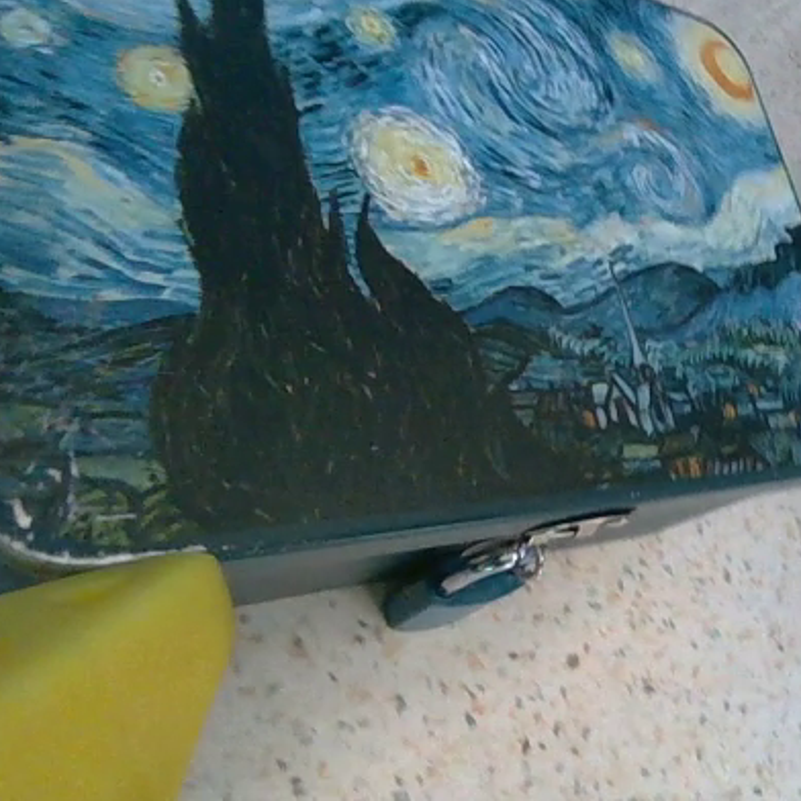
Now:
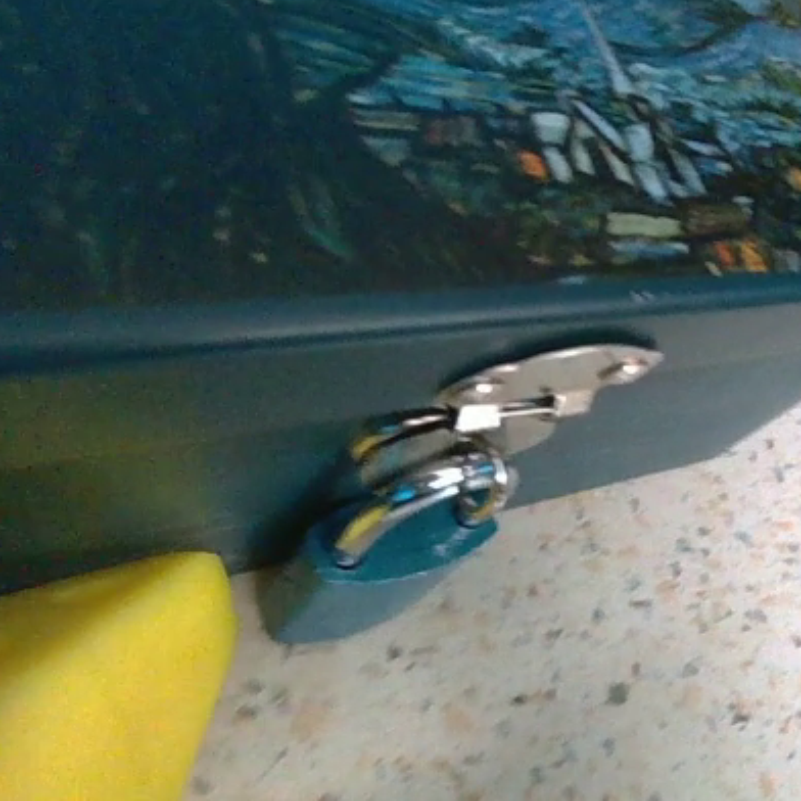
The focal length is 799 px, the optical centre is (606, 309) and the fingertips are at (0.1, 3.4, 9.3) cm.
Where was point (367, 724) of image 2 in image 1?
[424, 657]
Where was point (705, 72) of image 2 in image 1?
[686, 340]
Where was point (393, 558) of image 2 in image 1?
[470, 593]
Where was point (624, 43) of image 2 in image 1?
[642, 327]
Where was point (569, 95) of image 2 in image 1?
[610, 369]
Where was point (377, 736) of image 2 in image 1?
[429, 664]
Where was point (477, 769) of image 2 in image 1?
[484, 692]
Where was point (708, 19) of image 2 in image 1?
[693, 297]
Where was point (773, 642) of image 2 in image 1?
[678, 643]
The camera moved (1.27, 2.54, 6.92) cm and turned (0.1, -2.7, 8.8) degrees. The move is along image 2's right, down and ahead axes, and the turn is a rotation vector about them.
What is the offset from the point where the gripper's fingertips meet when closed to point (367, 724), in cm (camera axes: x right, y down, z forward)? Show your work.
In image 1: (424, 657)
Lens distortion: small
Corrected for the turn = (424, 657) rotated by (-0.1, 2.7, -8.8) degrees = (518, 677)
Shift in x = 518 − 367 = 151 px
Pixels from centre = 518 − 606 = -88 px
Depth = (focal length × move right − pixels from centre × move ahead) / shift = (799 × 1.27 − (-88) × 6.92) / 151 = (1014.73 − (-608.96)) / 151 = 1623.69 / 151 = 10.8 cm
Right of the camera = (x − centre x) × depth / focal length = (367 − 606) × 10.8 / 799 = -3.2 cm
Down from the camera = (y − centre y) × depth / focal length = (724 − 309) × 10.8 / 799 = 5.6 cm
Offset = (right, down, depth) − fingertips = (-3.2, 5.6, 10.8) − (0.1, 3.4, 9.3) = (-3.3, 2.2, 1.5) cm
Between the fingers? no
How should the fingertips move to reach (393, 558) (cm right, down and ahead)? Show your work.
In image 1: (470, 593)
Lens distortion: small
Corrected for the turn = (470, 593) rotated by (-0.1, 2.7, -8.8) degrees = (553, 607)
Shift in x = 553 − 393 = 160 px
Pixels from centre = 553 − 606 = -53 px
Depth = (focal length × move right − pixels from centre × move ahead) / shift = (799 × 1.27 − (-53) × 6.92) / 160 = (1014.73 − (-366.76)) / 160 = 1381.49 / 160 = 8.6 cm
Right of the camera = (x − centre x) × depth / focal length = (393 − 606) × 8.6 / 799 = -2.3 cm
Down from the camera = (y − centre y) × depth / focal length = (558 − 309) × 8.6 / 799 = 2.7 cm
Offset = (right, down, depth) − fingertips = (-2.3, 2.7, 8.6) − (0.1, 3.4, 9.3) = (-2.4, -0.7, -0.7) cm
Between the fingers? maybe
